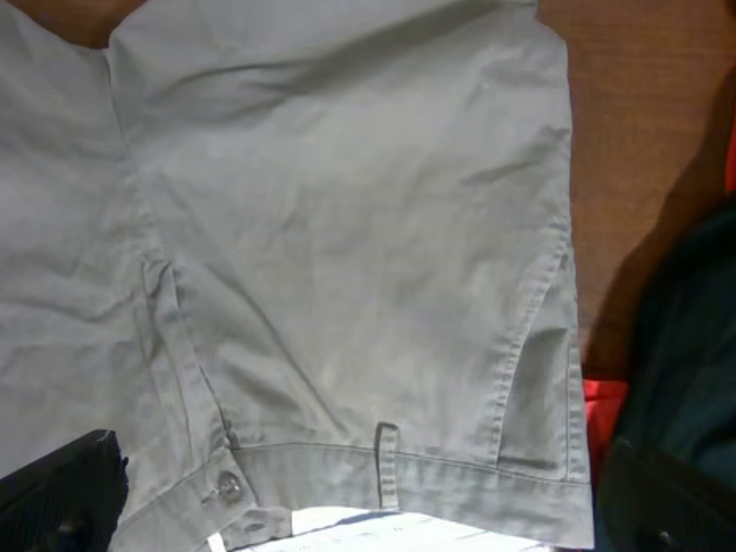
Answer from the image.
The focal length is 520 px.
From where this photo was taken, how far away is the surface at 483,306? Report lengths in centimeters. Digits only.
33.5
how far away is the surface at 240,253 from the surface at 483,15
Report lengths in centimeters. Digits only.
22.9
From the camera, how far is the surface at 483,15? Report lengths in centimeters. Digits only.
34.7
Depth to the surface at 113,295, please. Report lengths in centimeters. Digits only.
31.8
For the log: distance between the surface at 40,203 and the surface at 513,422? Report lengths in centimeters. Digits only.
33.0
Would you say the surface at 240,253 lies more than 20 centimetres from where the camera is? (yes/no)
Yes.
